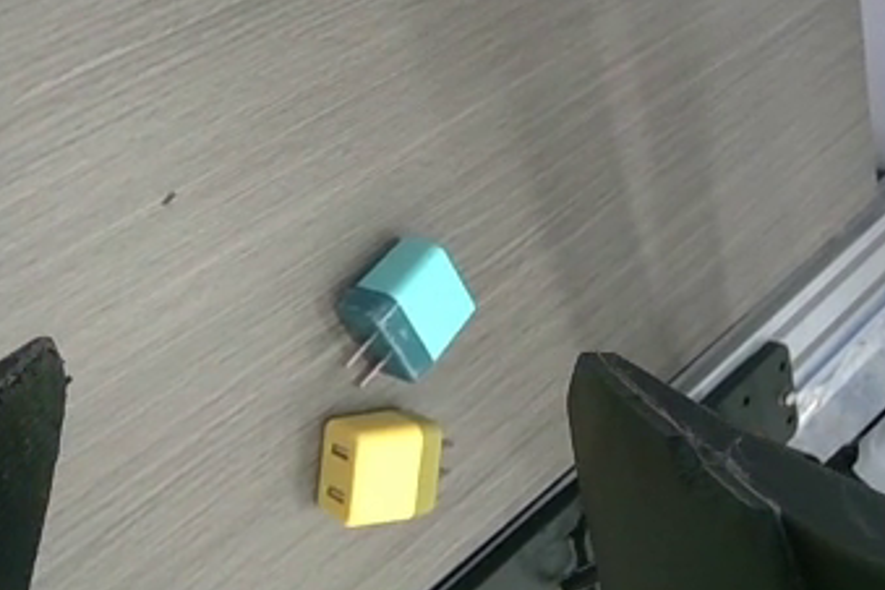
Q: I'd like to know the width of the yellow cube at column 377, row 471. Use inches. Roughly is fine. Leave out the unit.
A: 2
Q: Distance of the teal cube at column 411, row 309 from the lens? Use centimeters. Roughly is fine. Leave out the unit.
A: 41
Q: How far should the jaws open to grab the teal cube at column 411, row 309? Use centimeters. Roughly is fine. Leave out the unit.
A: 5
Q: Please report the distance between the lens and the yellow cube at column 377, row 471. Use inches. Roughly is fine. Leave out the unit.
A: 16
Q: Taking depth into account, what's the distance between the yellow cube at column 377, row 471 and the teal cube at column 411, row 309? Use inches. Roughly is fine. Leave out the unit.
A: 3
